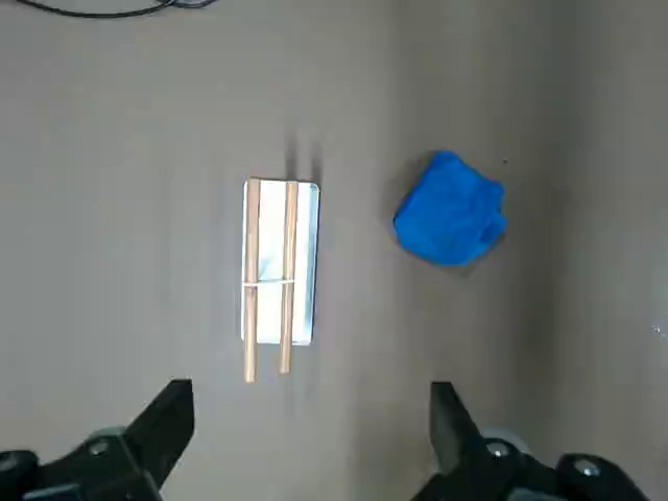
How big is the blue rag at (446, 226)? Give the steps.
True size ≈ 14.0 cm
Opposite edges: (426, 258), (481, 174)
Apparent size = √((481 − 426)² + (258 − 174)²) = 100 px
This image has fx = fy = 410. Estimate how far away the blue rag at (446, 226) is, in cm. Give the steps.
Depth = focal length × true size ÷ apparent size = 410 × 14.0 ÷ 100 = 57.4 cm
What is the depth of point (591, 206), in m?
0.582
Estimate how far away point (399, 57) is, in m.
0.554
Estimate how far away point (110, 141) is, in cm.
57.4
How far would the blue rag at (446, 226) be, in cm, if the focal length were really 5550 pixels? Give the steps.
Depth = focal length × true size ÷ apparent size = 5550 × 14.0 ÷ 100 = 777.0 cm
